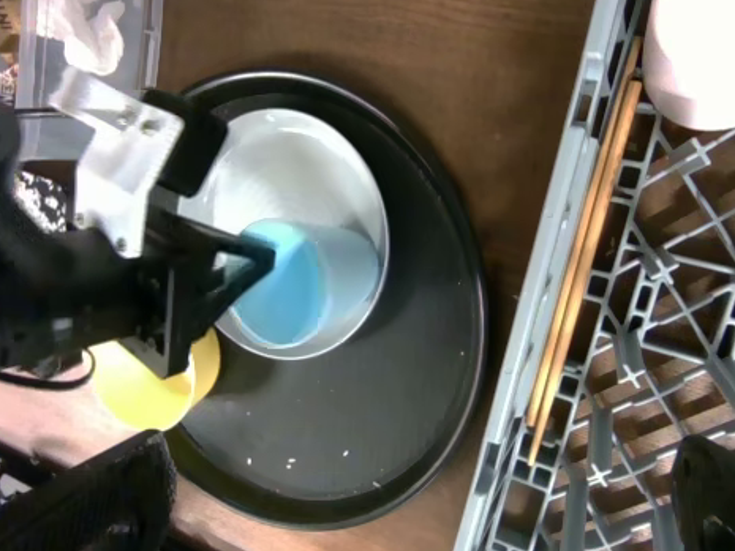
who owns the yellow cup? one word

Unknown

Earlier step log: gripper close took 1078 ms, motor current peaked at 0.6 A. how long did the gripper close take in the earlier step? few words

1078 ms

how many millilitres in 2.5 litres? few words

2500 millilitres

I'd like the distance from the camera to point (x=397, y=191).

approximately 36.6 cm

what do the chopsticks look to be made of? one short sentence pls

They look like they're made of wood.

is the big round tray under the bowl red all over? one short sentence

No, the round tray is black.

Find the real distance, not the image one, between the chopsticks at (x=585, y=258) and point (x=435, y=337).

approximately 12.1 cm

